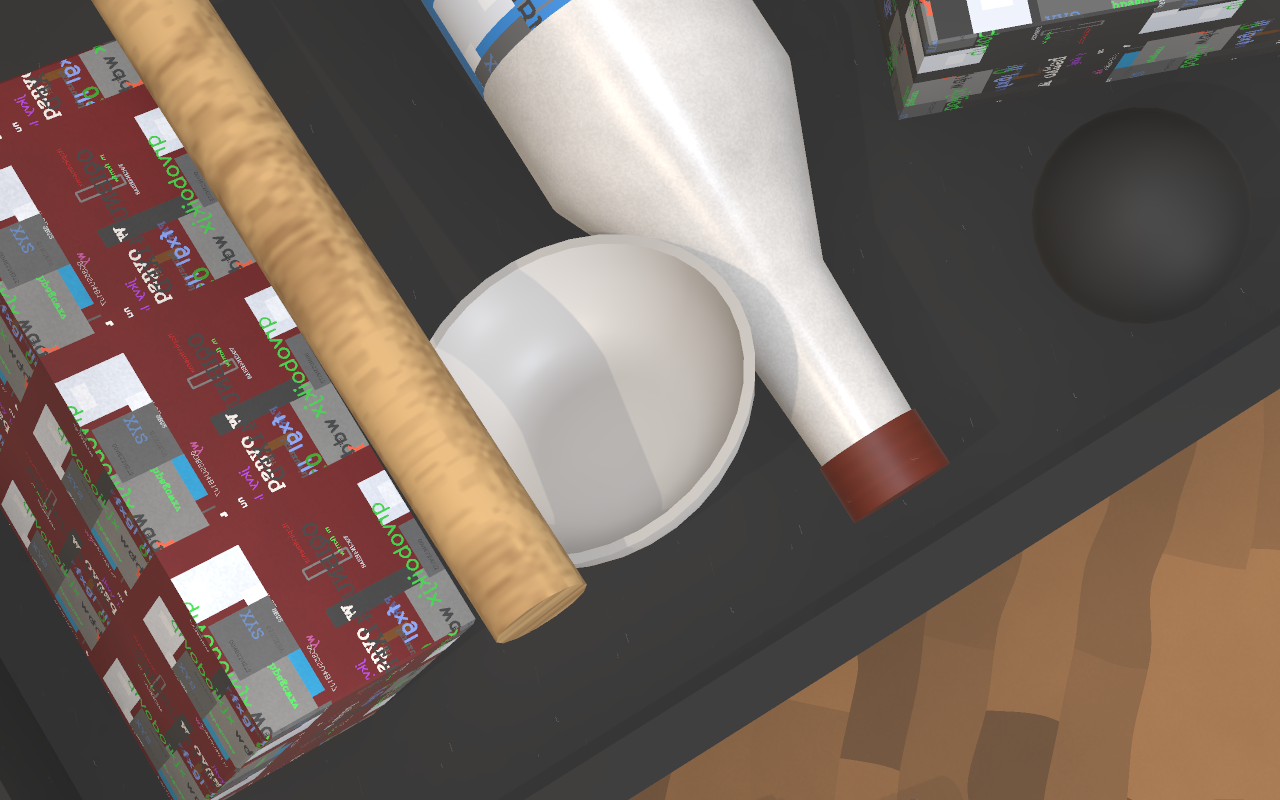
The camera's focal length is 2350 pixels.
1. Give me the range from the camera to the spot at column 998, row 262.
0.673 meters
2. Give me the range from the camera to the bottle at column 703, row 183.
0.608 meters
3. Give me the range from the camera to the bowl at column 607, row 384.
0.629 meters
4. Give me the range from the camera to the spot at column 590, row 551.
0.577 meters
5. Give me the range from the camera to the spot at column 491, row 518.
0.544 meters
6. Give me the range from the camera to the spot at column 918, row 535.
0.661 meters
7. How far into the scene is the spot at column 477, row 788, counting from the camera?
0.651 meters
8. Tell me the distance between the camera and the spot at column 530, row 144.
0.625 meters
